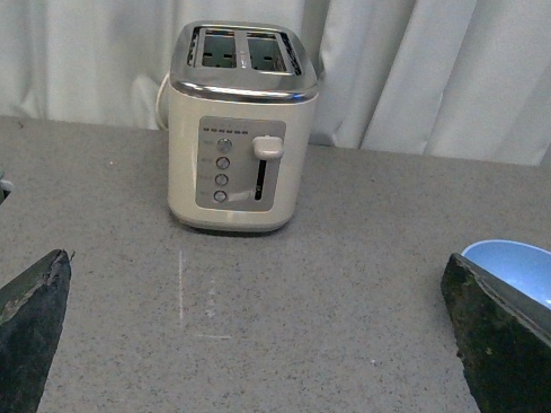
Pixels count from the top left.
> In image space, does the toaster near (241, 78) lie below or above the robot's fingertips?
above
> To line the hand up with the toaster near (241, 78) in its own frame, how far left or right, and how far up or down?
right by 21 millimeters, down by 62 millimeters
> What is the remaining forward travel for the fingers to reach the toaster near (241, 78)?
348 millimeters
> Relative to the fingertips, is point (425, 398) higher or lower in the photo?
lower
